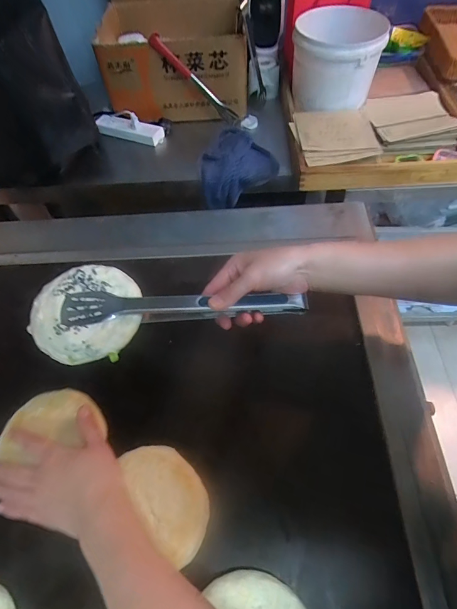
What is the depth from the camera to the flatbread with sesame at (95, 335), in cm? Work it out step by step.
Edges: (29, 317), (141, 317)
Physical size parallel to the image plane ≈ 13.0 cm
Size in the image = 141 - 29 = 112 px
Focal length ≈ 370 px
Depth = focal length × physical size / size in the image = 370 × 13.0 / 112 = 42.9 cm
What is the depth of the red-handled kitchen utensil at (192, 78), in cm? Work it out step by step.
Edges: (149, 36), (238, 123)
Physical size parallel to the image plane ≈ 31.9 cm
Size in the image = √((238 - 149)² + (123 - 36)²) = 124 px
Depth = focal length × physical size / size in the image = 370 × 31.9 / 124 = 95.2 cm
